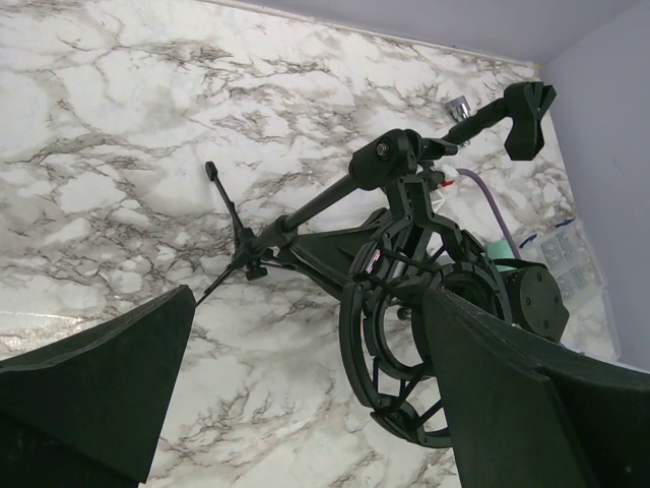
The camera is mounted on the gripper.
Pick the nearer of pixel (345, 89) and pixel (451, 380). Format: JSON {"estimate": "pixel (451, 380)"}
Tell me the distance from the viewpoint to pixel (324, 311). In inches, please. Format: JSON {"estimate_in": 19.2}
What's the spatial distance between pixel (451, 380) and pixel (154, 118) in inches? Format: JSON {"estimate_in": 17.1}
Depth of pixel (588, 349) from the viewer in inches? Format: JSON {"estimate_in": 28.2}
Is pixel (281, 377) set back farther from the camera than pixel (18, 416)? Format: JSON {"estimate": true}
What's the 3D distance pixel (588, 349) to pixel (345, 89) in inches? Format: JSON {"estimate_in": 24.6}
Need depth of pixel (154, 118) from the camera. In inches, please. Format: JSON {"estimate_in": 17.3}
